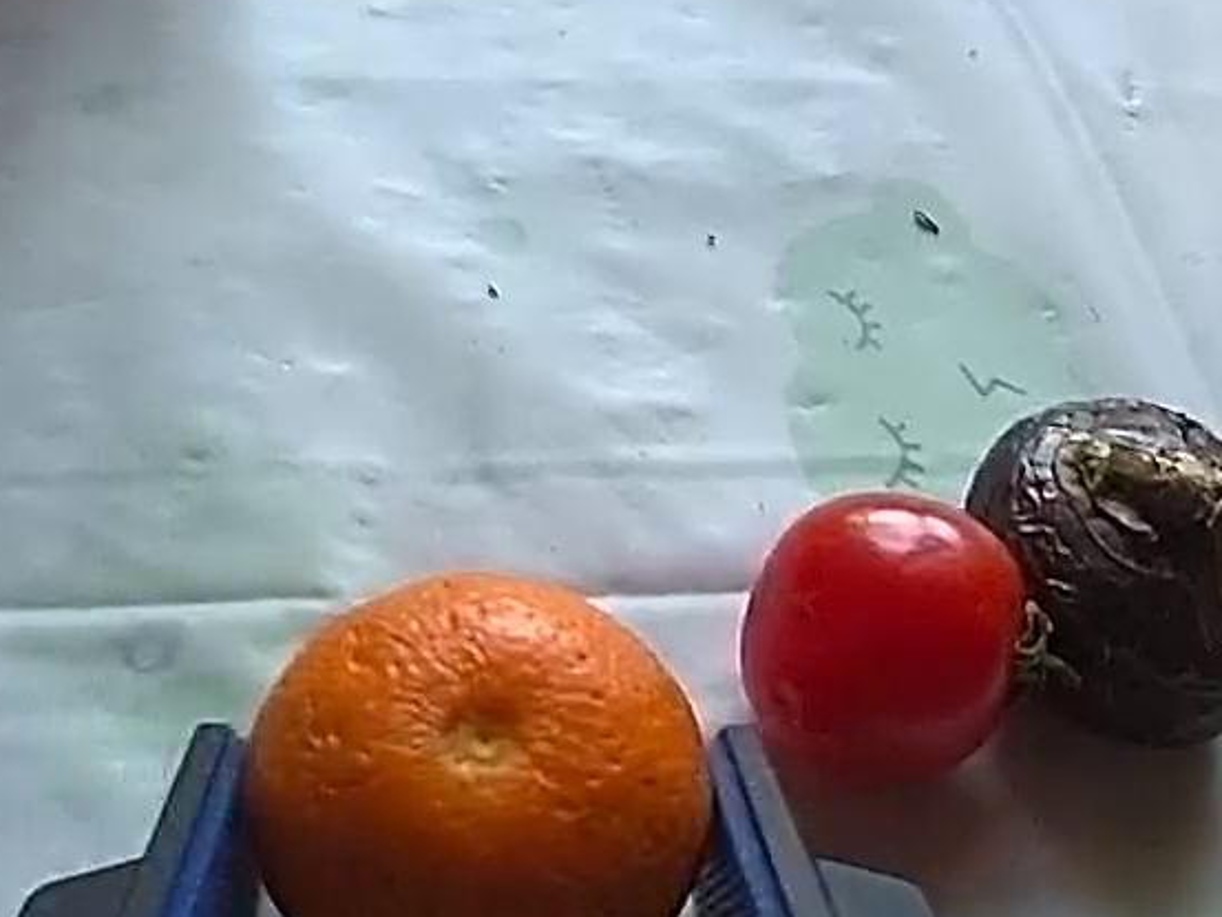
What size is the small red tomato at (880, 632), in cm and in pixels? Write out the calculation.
Actual size ≈ 2.8 cm
Edge pixels: (851, 780), (908, 496)
Size in the image = √((908 − 851)² + (780 − 496)²) = 290 px
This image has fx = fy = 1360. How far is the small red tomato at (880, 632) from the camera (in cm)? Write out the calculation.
Depth = focal length × actual size / size in the image = 1360 × 2.8 / 290 = 13.1 cm
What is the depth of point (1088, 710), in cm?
13.0
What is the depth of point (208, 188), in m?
0.18
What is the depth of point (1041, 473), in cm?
13.5
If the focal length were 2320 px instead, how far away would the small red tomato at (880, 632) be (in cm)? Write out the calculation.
Depth = focal length × actual size / size in the image = 2320 × 2.8 / 290 = 22.4 cm
